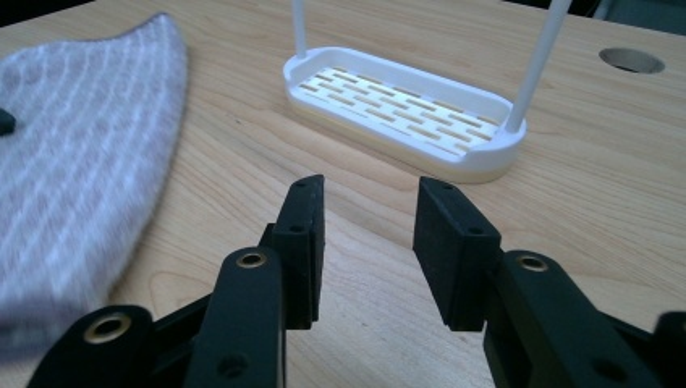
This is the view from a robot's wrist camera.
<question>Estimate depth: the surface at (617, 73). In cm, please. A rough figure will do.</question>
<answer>29 cm</answer>
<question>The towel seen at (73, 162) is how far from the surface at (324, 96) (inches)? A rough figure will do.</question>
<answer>6 in</answer>
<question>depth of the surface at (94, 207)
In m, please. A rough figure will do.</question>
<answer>0.18 m</answer>
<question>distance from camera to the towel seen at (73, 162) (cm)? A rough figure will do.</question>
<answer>21 cm</answer>
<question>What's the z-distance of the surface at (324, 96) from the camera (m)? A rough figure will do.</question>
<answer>0.25 m</answer>
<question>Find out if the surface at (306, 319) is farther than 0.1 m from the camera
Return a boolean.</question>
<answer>False</answer>
